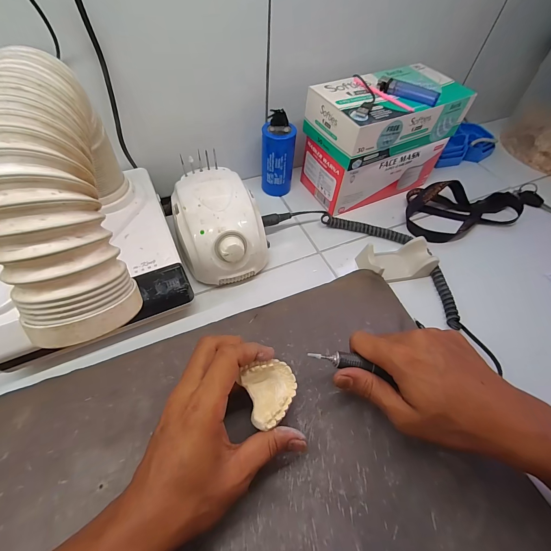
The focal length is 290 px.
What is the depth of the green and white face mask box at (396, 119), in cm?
41.1
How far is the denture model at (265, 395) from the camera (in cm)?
25.9
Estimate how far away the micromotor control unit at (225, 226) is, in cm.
37.3
